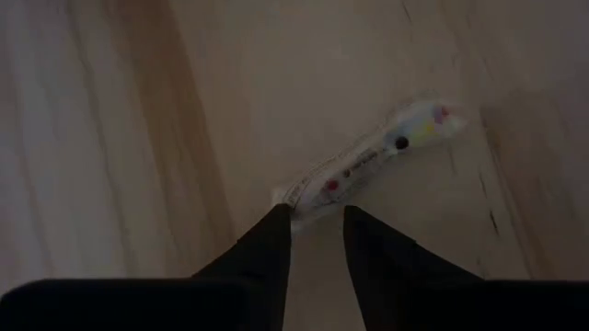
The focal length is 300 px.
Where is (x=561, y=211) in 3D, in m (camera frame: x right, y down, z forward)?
(0.100, 0.016, 0.111)

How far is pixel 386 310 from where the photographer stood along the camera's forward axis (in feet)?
0.23

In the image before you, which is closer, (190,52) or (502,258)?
(502,258)

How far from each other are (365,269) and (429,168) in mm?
55

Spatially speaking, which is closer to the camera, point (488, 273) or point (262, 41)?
point (488, 273)

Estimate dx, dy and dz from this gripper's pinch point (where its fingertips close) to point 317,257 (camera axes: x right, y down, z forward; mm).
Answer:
(-1, 18, 12)

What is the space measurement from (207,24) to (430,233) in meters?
0.13

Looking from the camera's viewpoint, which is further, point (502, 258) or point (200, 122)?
point (200, 122)

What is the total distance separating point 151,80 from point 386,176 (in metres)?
0.12

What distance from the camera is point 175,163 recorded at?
134 millimetres

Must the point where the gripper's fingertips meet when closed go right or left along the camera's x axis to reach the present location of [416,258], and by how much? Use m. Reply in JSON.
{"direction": "right", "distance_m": 0.017}

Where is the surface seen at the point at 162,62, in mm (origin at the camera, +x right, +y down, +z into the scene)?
(-63, -50, 139)

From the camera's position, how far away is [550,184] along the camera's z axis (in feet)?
0.37

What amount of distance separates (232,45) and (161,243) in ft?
0.31

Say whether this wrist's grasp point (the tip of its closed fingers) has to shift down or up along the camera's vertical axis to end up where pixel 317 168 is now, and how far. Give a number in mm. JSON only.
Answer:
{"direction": "up", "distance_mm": 19}

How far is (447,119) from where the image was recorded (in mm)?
119

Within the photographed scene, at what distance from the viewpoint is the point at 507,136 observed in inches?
4.57

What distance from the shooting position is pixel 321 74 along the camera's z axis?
0.13 meters

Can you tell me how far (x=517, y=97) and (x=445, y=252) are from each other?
6.8 cm

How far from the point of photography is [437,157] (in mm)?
119

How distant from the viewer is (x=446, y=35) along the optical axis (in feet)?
0.40

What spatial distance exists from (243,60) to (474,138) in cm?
10.3

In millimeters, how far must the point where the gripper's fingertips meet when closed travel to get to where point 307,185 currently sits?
18

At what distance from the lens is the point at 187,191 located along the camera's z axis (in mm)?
132

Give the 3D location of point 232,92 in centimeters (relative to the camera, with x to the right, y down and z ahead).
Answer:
(-2.9, -3.4, 13.3)
